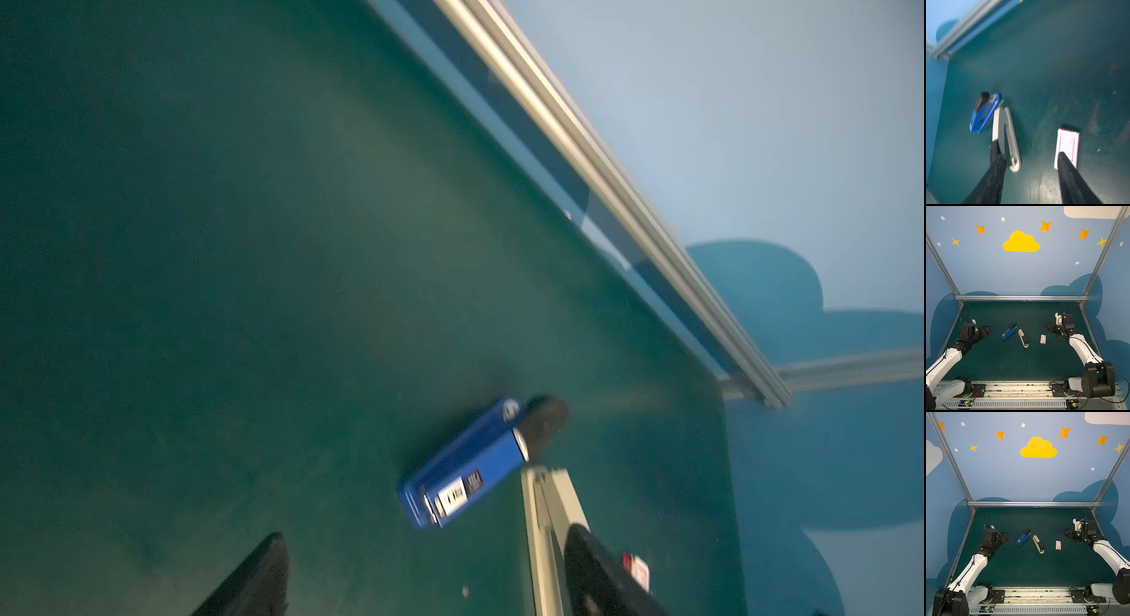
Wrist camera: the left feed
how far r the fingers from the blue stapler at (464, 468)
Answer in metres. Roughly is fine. 0.16 m
